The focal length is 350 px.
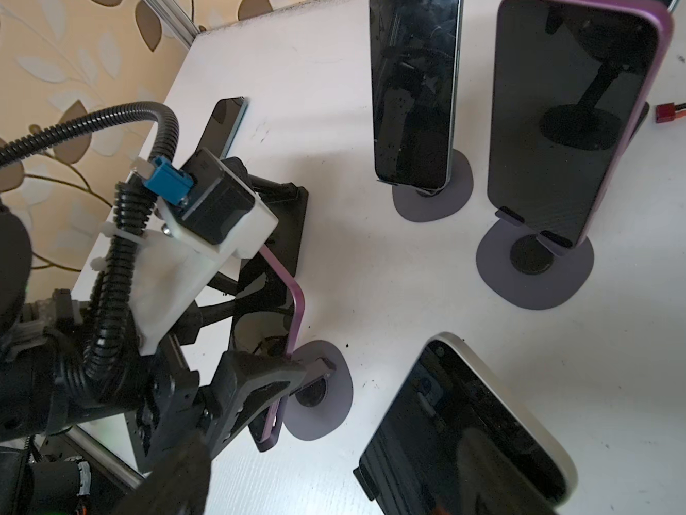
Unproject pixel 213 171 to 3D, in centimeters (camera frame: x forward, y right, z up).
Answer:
(17.4, -6.7, 4.1)

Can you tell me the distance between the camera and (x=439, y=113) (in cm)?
27.2

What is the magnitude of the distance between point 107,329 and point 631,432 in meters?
0.32

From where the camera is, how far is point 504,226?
320mm

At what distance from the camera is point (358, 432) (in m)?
0.31

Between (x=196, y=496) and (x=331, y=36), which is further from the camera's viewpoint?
(x=331, y=36)

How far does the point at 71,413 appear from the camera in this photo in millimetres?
166

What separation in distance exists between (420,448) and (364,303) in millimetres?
179

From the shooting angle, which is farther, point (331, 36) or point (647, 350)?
point (331, 36)

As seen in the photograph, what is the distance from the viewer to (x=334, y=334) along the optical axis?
13.92 inches

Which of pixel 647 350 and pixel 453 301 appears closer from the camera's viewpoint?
pixel 647 350

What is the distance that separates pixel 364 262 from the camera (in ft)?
1.21

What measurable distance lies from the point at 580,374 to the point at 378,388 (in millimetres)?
154

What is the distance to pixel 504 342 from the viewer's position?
289mm

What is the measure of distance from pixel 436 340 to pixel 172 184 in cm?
14.2

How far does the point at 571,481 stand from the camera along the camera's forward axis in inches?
4.85

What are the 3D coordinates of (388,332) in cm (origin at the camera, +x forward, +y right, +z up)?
(33.1, 4.3, -6.6)

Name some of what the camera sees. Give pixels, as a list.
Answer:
- white-edged phone (459, 448)
